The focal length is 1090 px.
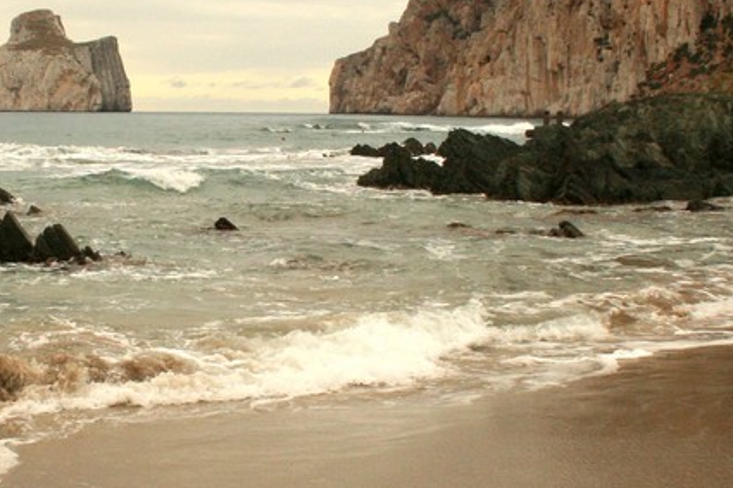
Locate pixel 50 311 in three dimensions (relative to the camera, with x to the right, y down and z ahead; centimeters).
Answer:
(-365, 78, 1227)

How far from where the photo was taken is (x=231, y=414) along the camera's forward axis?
25.9 ft

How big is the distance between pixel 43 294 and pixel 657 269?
9.26m

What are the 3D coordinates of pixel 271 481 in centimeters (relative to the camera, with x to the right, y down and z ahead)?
(-54, 135, 613)

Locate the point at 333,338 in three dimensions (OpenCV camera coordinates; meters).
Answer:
(-0.33, 0.90, 10.40)

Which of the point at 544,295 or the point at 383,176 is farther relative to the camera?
the point at 383,176

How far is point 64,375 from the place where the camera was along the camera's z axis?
8807 mm

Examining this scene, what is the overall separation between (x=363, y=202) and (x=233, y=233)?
31.0ft

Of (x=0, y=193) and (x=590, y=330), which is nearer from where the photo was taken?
(x=590, y=330)

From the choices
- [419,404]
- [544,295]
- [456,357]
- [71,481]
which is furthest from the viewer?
[544,295]

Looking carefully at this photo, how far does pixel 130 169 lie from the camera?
4272 centimetres

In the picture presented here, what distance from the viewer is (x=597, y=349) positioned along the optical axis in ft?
35.7

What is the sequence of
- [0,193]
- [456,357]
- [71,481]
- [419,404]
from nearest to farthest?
[71,481], [419,404], [456,357], [0,193]

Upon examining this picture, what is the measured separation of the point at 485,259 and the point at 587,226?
7.59m

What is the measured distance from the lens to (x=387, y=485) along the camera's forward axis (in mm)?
6111

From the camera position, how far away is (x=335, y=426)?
24.8ft

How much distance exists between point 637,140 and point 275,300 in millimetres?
23867

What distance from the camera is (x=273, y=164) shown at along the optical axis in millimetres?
49520

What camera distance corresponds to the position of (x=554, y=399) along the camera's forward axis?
8.59m

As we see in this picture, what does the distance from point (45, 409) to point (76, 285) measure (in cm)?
680

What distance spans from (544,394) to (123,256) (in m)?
10.8

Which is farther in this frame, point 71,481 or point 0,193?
point 0,193

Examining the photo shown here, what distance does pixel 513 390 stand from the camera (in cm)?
891
